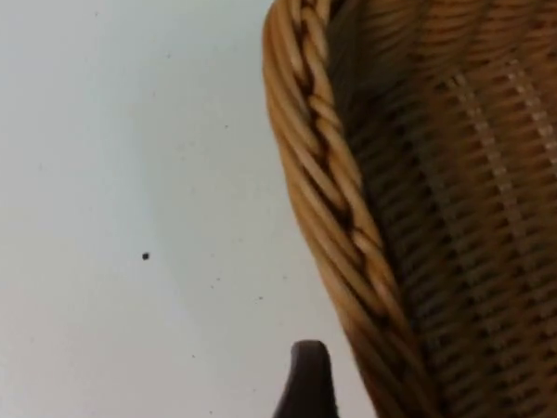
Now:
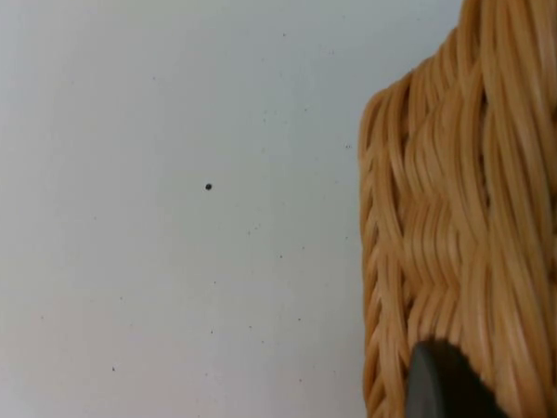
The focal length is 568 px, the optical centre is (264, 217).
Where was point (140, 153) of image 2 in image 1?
[57, 251]
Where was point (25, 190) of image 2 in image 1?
out of view
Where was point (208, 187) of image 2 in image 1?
[145, 256]
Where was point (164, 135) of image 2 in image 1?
[77, 220]
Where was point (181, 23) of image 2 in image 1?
[51, 93]
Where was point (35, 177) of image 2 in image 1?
out of view
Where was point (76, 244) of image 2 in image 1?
[24, 373]
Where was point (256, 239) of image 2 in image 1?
[222, 291]
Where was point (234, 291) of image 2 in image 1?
[217, 358]
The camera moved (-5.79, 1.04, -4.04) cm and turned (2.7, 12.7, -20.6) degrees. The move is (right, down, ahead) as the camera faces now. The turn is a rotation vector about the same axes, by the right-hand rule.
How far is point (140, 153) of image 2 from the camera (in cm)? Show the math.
Match in image 1: (57, 251)
Lens distortion: small
With the camera's turn undone = (57, 251) rotated by (-2.7, -12.7, 20.6) degrees = (-102, 175)
Parallax in x = -102 - 140 = -242 px
Pixels from centre = -102 - 264 = -366 px
Depth = (focal length * move right - pixels from centre * move ahead) / parallax = (568 * (-5.79) - (-366) * (-4.04)) / (-242) = (-3288.72 - 1478.64) / (-242) = -4767.36 / (-242) = 19.7 cm
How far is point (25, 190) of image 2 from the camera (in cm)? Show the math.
Match in image 1: out of view, so can't triangulate
Estimated depth ~ 18.5 cm
